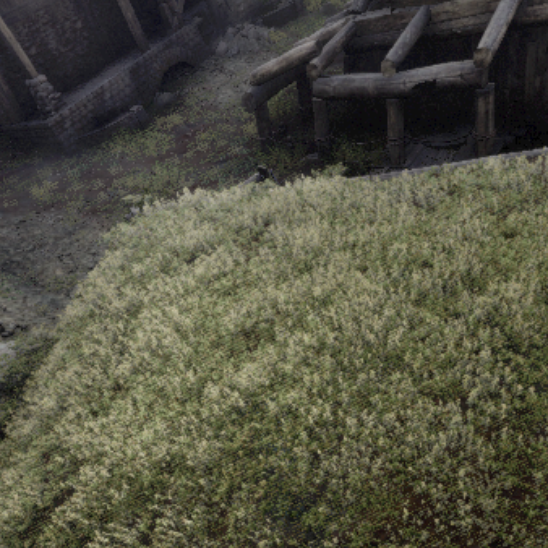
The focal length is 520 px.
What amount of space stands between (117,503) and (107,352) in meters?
1.91

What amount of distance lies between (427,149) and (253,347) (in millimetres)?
10694

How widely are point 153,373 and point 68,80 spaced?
19887 mm

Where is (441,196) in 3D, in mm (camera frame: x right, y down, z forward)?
(2099, -920, 6472)

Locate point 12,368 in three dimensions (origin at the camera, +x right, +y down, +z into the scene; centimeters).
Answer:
(-381, 143, 772)

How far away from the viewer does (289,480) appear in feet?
13.5

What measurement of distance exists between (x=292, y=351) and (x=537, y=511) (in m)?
2.52

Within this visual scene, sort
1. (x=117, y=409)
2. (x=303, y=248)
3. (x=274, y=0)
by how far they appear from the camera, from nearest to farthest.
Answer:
(x=117, y=409), (x=303, y=248), (x=274, y=0)

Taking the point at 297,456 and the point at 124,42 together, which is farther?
the point at 124,42

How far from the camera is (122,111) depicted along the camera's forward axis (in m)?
20.9

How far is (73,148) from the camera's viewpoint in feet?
64.3

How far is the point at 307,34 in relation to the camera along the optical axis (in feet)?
79.2

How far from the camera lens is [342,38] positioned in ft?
48.5

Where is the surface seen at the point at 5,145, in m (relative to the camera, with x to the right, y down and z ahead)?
(-9.97, -4.65, 20.76)

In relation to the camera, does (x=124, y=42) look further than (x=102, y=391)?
Yes

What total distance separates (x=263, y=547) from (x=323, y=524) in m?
0.55

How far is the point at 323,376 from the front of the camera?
4.75 metres

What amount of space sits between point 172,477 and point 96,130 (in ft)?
56.5

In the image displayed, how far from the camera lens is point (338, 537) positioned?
3.86 meters

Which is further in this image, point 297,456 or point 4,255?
point 4,255

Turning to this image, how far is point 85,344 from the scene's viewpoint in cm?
642

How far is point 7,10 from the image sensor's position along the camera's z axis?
1999cm

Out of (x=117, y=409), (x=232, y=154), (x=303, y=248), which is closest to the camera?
(x=117, y=409)
